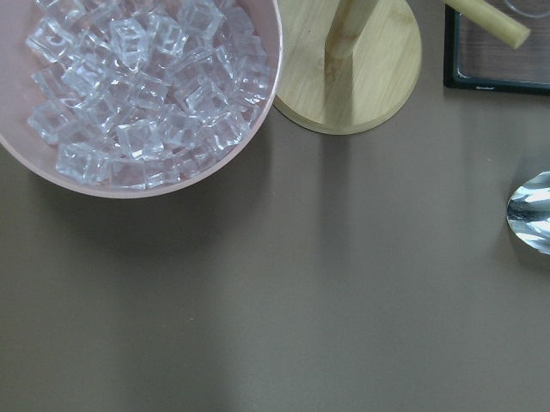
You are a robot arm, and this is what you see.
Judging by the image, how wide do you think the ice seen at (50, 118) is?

approx. 26 mm

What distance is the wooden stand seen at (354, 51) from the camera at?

approx. 351 mm

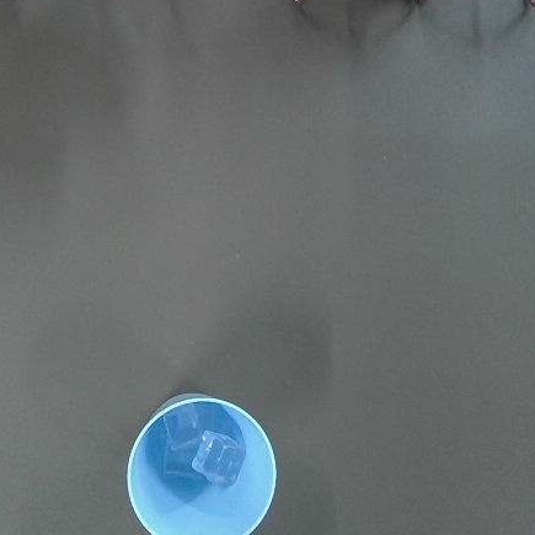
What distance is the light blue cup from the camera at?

approx. 336 mm

